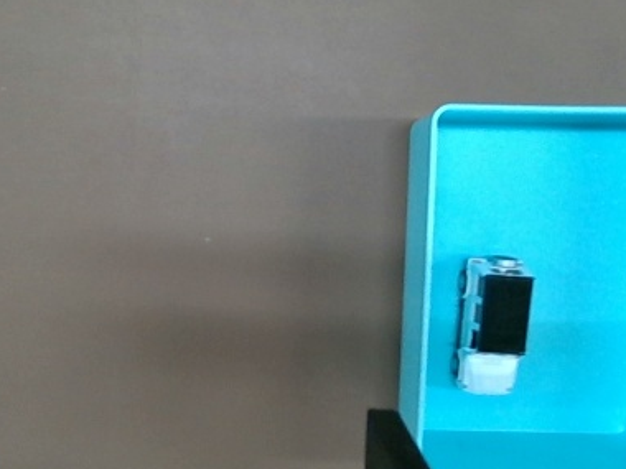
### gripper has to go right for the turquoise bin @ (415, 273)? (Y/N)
Y

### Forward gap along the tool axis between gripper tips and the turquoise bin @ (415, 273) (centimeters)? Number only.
37.5

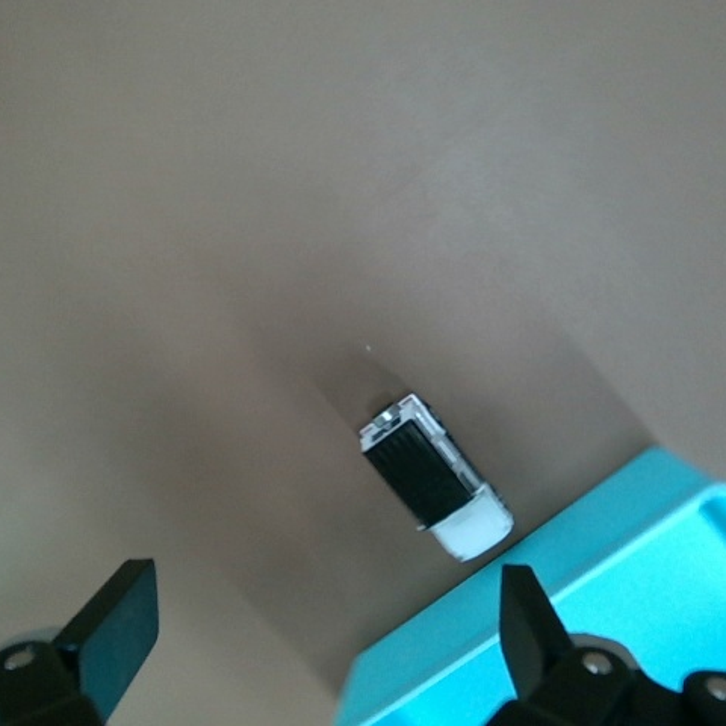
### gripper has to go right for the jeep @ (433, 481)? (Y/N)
Y

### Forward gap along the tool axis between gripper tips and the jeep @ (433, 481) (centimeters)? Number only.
22.0

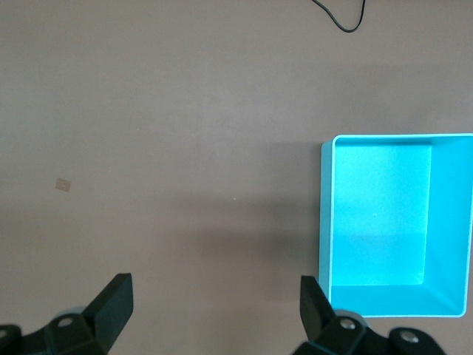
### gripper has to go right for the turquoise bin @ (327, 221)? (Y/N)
Y

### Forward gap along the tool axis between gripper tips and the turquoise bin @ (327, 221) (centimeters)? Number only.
34.3

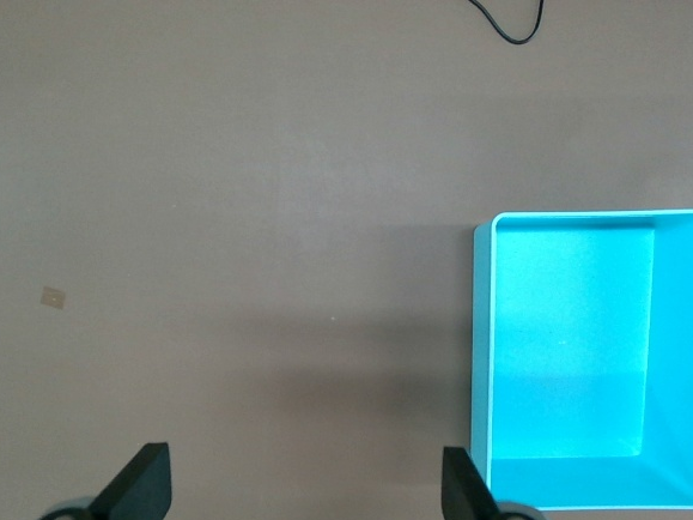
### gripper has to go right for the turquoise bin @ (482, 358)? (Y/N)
Y

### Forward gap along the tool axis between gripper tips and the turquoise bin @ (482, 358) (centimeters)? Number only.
35.3

